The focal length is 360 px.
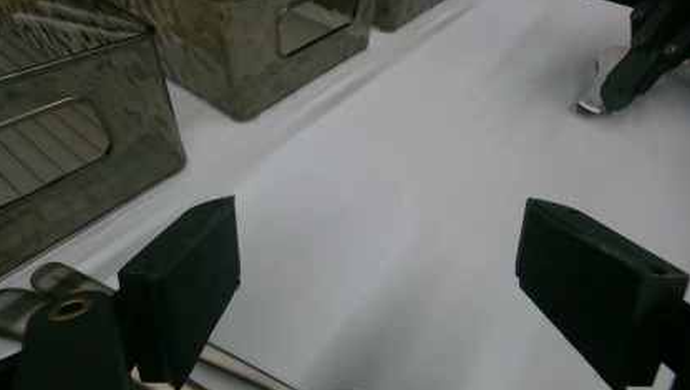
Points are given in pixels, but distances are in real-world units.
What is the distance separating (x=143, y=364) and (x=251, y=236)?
4.46 inches

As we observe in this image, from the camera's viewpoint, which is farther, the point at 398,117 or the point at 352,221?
the point at 398,117

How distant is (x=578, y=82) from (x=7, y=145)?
413 millimetres

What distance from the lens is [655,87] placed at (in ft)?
1.05

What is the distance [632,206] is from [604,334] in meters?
0.20

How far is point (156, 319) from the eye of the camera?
64mm

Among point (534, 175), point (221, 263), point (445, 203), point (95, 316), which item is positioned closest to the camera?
point (95, 316)

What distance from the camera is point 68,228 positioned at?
0.540ft

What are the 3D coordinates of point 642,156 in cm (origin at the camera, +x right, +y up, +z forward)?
(21.2, 2.7, 25.3)

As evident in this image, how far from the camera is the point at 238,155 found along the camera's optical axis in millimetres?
216

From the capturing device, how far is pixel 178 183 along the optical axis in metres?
0.20

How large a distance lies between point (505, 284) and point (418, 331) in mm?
52

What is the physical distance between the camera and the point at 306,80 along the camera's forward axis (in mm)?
262

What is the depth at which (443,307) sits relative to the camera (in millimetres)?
165

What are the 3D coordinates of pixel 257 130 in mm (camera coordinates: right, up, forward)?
(-56, 41, 231)

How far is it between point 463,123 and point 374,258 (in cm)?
13.4

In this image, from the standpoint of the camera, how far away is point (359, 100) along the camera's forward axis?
0.26m

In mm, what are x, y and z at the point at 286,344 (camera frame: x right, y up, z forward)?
(-24, -61, 147)

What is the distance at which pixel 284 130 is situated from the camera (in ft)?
0.77

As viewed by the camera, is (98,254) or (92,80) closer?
(92,80)

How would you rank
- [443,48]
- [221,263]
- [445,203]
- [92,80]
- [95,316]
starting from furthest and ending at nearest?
[443,48]
[445,203]
[92,80]
[221,263]
[95,316]

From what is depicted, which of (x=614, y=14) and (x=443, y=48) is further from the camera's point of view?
(x=614, y=14)

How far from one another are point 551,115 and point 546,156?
53 millimetres
